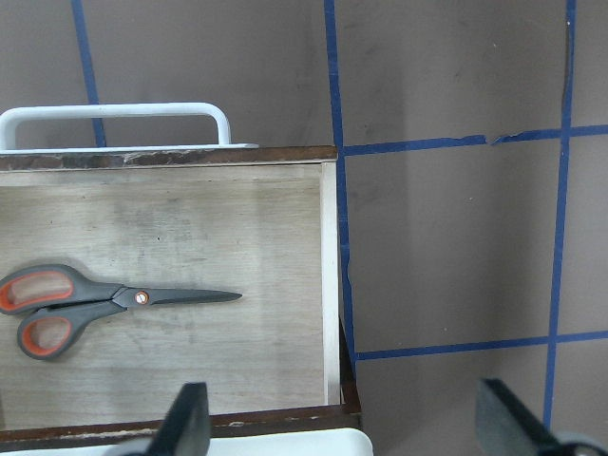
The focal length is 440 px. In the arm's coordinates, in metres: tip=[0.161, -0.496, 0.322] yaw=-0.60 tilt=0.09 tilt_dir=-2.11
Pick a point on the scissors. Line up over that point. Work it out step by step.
Scissors: pixel (66, 301)
Going straight down, the gripper lands at: (320, 260)
Gap right in the image: about -0.206 m
Gap up in the image: about -0.034 m
Image right, in the arm's axes = (cos(yaw), sin(yaw)) = (cos(-0.60), sin(-0.60)) = (0.825, -0.565)
Image up, in the arm's axes = (-sin(yaw), cos(yaw)) = (0.565, 0.825)
Move = gap right * image right + gap up * image up = -0.206 * (0.825, -0.565) + (-0.034) * (0.565, 0.825) = (-0.189, 0.088) m
Goal = tip + move = (0.161, -0.496) + (-0.189, 0.088) = (-0.028, -0.408) m
Distance to move = sqrt((-0.189)^2 + 0.088^2) = 0.208 m
Lined up already (within 0.02 m)? 0.208 >= 0.02, so no
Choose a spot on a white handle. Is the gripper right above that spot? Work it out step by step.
White handle: pixel (15, 116)
Going straight down, the gripper lands at: (320, 260)
Gap right in the image: about -0.218 m
Gap up in the image: about 0.111 m
Image right, in the arm's axes = (cos(yaw), sin(yaw)) = (cos(-0.60), sin(-0.60)) = (0.825, -0.565)
Image up, in the arm's axes = (-sin(yaw), cos(yaw)) = (0.565, 0.825)
Move = gap right * image right + gap up * image up = -0.218 * (0.825, -0.565) + 0.111 * (0.565, 0.825) = (-0.117, 0.215) m
Goal = tip + move = (0.161, -0.496) + (-0.117, 0.215) = (0.044, -0.281) m
Distance to move = sqrt((-0.117)^2 + 0.215^2) = 0.245 m
Lined up (within 0.02 m)? 0.245 >= 0.02, so no
